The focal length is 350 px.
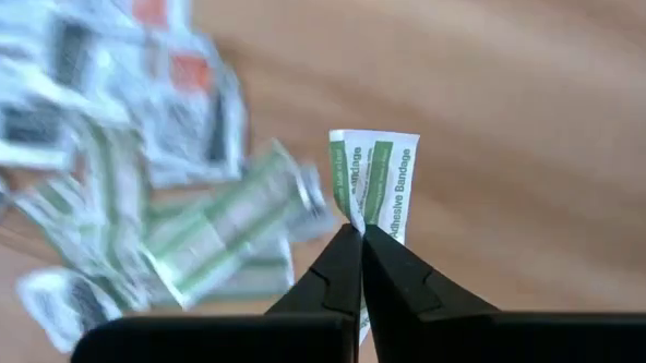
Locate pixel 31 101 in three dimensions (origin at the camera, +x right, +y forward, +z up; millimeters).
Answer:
(-147, 179, 40)

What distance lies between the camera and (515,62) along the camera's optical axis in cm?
14.4

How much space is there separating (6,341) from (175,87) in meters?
0.189

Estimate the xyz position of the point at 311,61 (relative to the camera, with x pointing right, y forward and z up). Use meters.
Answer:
(-0.005, 0.157, 0.054)

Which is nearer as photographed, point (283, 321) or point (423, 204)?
point (283, 321)

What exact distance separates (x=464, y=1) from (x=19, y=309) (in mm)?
285

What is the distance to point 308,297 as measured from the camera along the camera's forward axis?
0.063m

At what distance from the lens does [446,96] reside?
0.494 feet

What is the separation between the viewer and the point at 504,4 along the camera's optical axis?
0.140 metres

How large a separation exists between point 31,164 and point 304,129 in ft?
0.482

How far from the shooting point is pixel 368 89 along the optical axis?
0.510 feet

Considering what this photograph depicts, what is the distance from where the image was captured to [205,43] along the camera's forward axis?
0.533 ft

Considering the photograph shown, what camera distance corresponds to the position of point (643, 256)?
0.490 ft

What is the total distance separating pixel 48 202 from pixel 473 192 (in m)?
0.216

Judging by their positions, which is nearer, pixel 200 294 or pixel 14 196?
pixel 200 294

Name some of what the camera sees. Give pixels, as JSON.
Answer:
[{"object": "green-and-white bandage packet", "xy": [373, 185]}]

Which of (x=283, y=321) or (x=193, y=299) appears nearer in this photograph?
(x=283, y=321)

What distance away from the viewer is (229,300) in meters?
0.184
